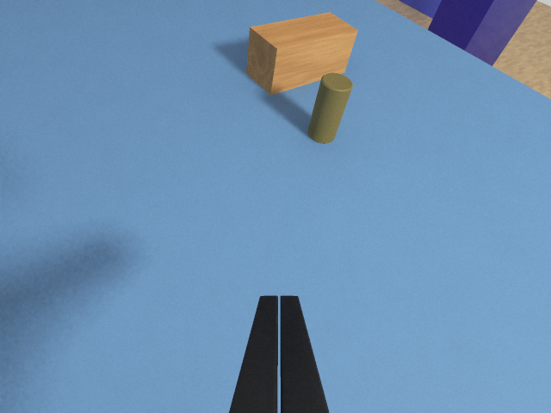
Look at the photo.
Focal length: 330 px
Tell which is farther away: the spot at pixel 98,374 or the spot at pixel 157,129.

the spot at pixel 157,129

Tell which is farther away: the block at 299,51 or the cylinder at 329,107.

the block

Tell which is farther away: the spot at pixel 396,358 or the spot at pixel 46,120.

the spot at pixel 46,120

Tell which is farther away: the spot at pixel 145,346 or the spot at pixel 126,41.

the spot at pixel 126,41

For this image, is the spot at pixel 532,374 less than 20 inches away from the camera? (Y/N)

Y

